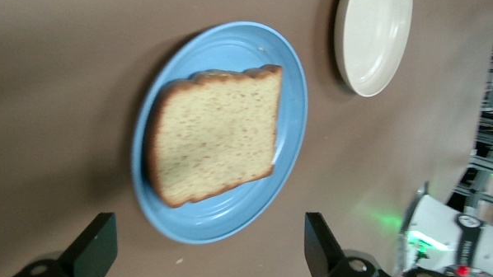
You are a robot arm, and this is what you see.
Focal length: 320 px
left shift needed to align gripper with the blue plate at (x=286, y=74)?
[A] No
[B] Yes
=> [A]
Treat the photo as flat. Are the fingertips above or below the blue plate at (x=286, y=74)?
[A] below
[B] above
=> [A]
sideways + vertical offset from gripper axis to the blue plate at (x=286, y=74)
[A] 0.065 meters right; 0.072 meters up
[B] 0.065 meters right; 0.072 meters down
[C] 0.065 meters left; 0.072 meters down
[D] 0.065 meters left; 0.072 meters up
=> [A]
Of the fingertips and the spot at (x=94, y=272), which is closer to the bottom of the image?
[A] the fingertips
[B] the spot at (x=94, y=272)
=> [B]
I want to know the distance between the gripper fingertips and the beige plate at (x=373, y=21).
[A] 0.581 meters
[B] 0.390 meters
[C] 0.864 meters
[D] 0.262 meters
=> [B]
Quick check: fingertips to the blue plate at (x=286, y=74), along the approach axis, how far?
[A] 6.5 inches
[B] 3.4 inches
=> [A]
